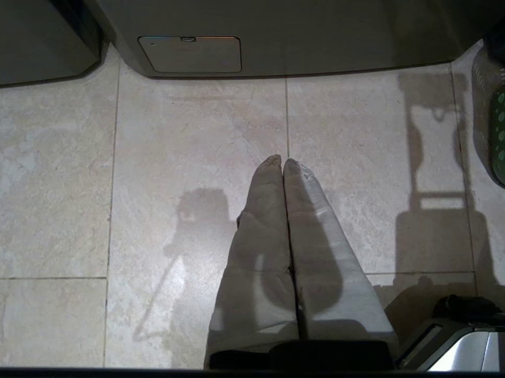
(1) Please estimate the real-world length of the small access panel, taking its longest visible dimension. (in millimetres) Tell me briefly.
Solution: The estimated length of the small access panel is 159 millimetres.
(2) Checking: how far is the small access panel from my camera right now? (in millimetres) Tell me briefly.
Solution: The depth of the small access panel is 578 millimetres.
